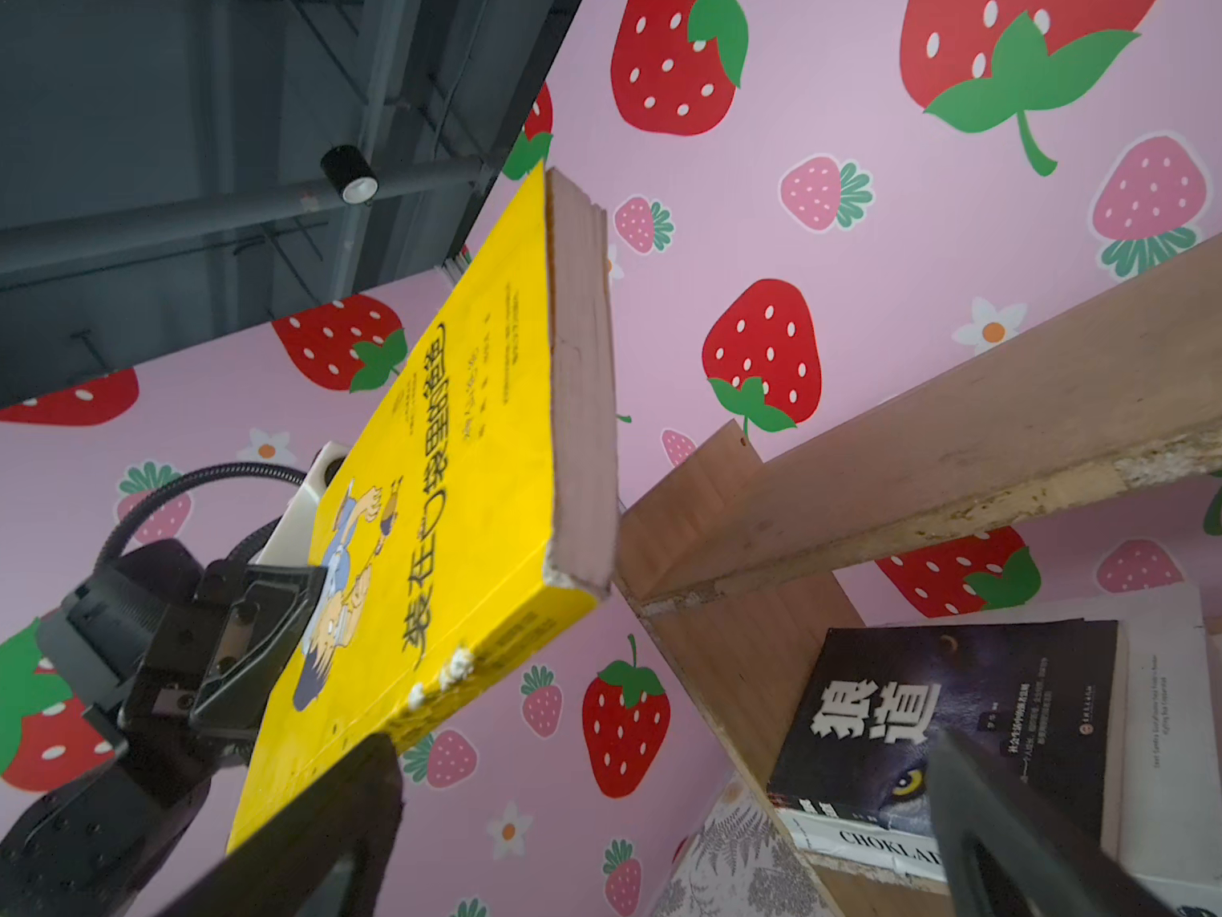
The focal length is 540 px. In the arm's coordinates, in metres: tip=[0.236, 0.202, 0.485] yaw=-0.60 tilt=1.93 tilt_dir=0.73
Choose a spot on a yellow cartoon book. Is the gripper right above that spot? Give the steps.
Yellow cartoon book: at (467, 520)
Spot straight below the gripper: (658, 766)
Offset right in the image: about -0.016 m
Offset up in the image: about 0.025 m
Image right, in the arm's axes = (cos(yaw), sin(yaw)) = (cos(-0.60), sin(-0.60)) = (0.825, -0.565)
Image up, in the arm's axes = (-sin(yaw), cos(yaw)) = (0.565, 0.825)
Move = offset right * image right + offset up * image up = -0.016 * (0.825, -0.565) + 0.025 * (0.565, 0.825) = (0.001, 0.030) m
New position = tip + move = (0.236, 0.202) + (0.001, 0.030) = (0.237, 0.232) m
Distance to move = sqrt(0.001^2 + 0.030^2) = 0.030 m
Lined up (within 0.02 m)? 0.030 >= 0.02, so no
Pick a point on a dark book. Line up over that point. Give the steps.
Dark book: at (1022, 683)
Spot straight below the gripper: (658, 766)
Offset right in the image: about 0.144 m
Offset up in the image: about 0.233 m
Image right, in the arm's axes = (cos(yaw), sin(yaw)) = (cos(-0.60), sin(-0.60)) = (0.825, -0.565)
Image up, in the arm's axes = (-sin(yaw), cos(yaw)) = (0.565, 0.825)
Move = offset right * image right + offset up * image up = 0.144 * (0.825, -0.565) + 0.233 * (0.565, 0.825) = (0.250, 0.111) m
New position = tip + move = (0.236, 0.202) + (0.250, 0.111) = (0.486, 0.313) m
Distance to move = sqrt(0.250^2 + 0.111^2) = 0.274 m
Already lined up (within 0.02 m)? 0.274 >= 0.02, so no
